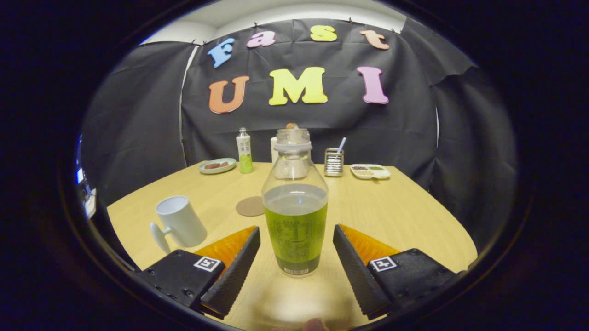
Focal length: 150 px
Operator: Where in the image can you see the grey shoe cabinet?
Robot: This image doesn't seem to have a grey shoe cabinet in it.
Operator: Could you tell me how far apart the white divided tray at x=370, y=172 and the spot at pixel x=211, y=139 really are? Round it.
Robot: Estimated: 95 centimeters.
Operator: Find the real distance, not the image one, between the round brown coaster at x=251, y=206 and the spot at pixel x=302, y=229. Round it.
Robot: Close to 27 centimeters.
Operator: Depth to the small green bottle at x=245, y=151, please. Round it.
Robot: I'd estimate 57 centimeters.
